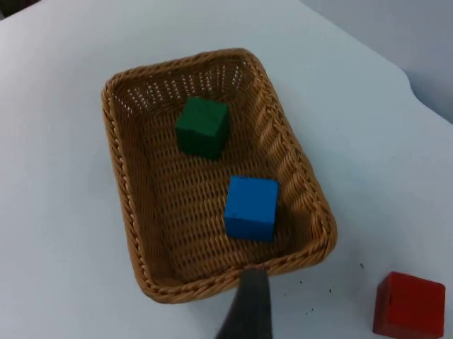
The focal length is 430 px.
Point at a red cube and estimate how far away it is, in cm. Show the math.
Pixel: (410, 305)
Endpoints: (375, 302), (444, 310)
Span in pixels = √((444 − 375)² + (310 − 302)²) = 69 px
True span ≈ 6.3 cm
Distance from the camera = focal length × true span ÷ span in pixels = 430 × 6.3 ÷ 69 = 39.3 cm
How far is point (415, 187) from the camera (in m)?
0.51
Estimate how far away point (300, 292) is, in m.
0.45
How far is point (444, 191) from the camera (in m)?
0.50
